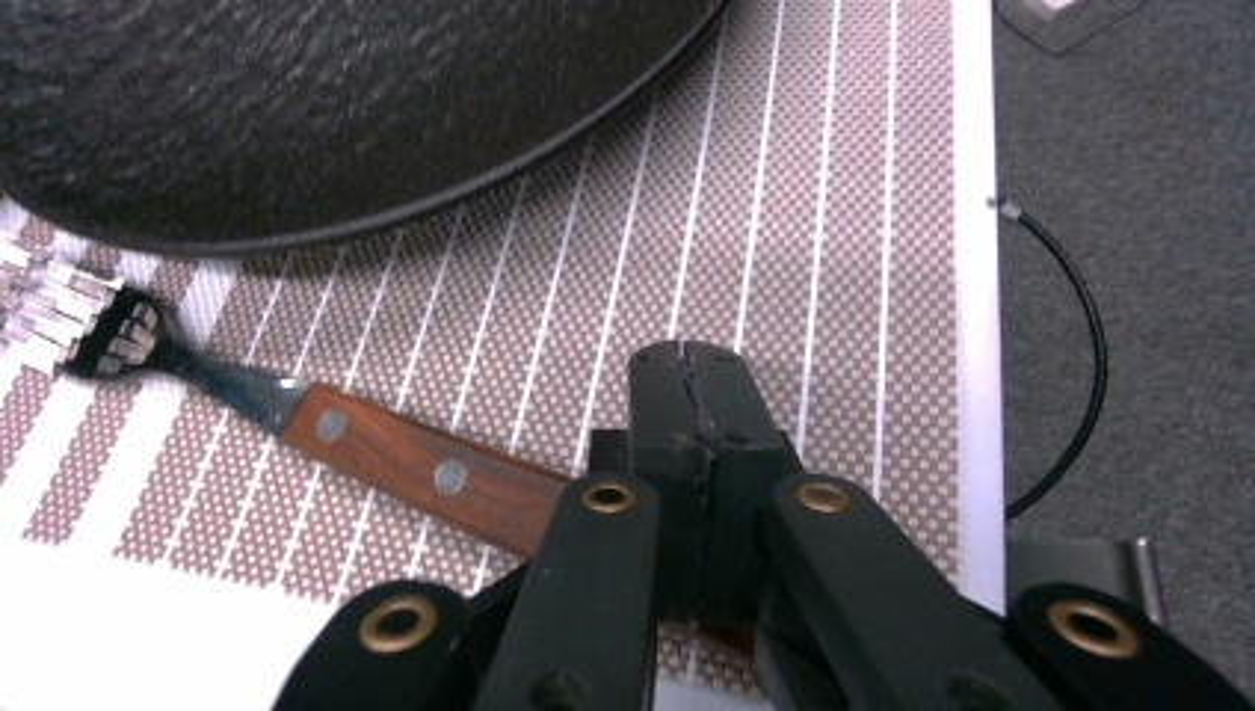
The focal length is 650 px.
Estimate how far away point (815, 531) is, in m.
0.064
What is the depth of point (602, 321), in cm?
12.7
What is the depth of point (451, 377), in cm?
12.7
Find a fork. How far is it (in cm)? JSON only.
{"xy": [90, 330], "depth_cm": 14.5}
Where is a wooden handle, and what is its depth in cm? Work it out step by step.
Pixel: (460, 481)
Opposite edges: (406, 503), (435, 431)
Size in the image = √((435 - 406)² + (503 - 431)²) = 78 px
Real size ≈ 1.3 cm
Distance from the camera = focal length × real size / size in the image = 650 × 1.3 / 78 = 10.8 cm
